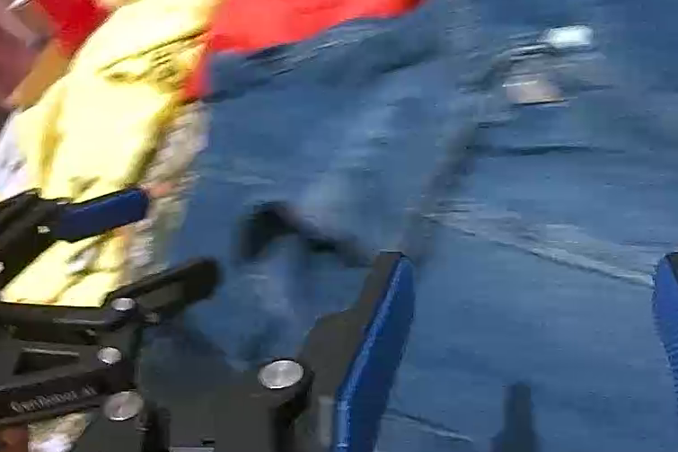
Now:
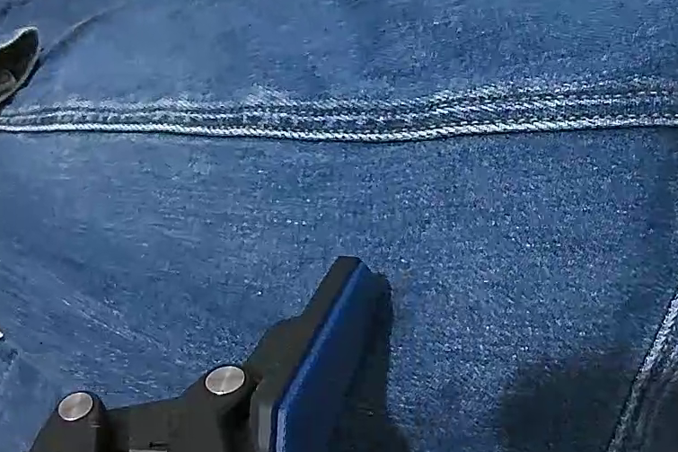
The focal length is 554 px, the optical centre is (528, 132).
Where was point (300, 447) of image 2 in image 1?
on the gripper
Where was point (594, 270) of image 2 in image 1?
out of view
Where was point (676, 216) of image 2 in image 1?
out of view
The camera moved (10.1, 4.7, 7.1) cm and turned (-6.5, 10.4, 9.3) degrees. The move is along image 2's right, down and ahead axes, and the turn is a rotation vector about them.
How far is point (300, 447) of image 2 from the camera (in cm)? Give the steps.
In image 1: it moves with the camera, so can't triangulate
Depth ≈ 6.8 cm
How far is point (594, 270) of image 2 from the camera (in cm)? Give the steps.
In image 1: out of view, so can't triangulate
Depth ≈ 11.8 cm
